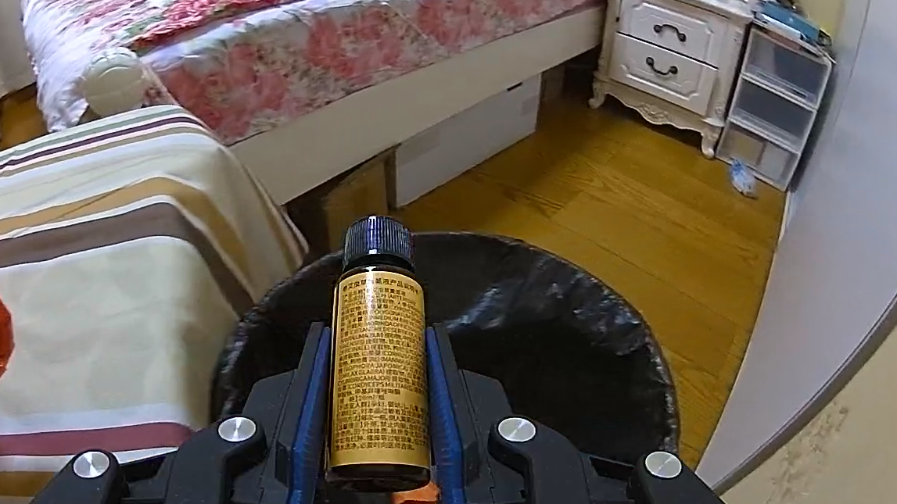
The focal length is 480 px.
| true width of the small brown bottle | 2.1 centimeters |
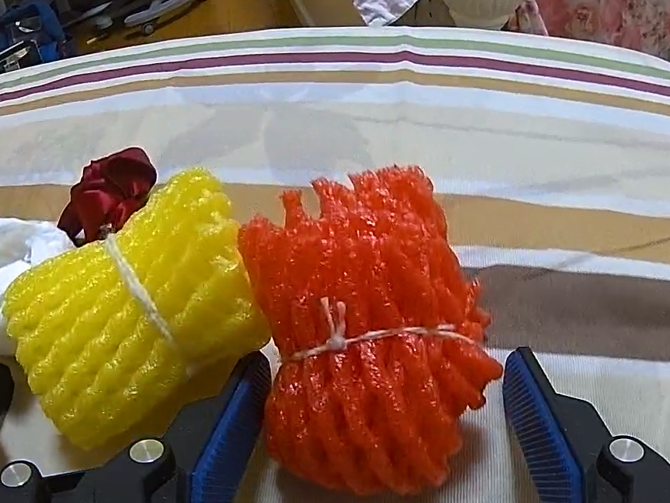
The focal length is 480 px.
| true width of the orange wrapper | 4.5 centimeters |
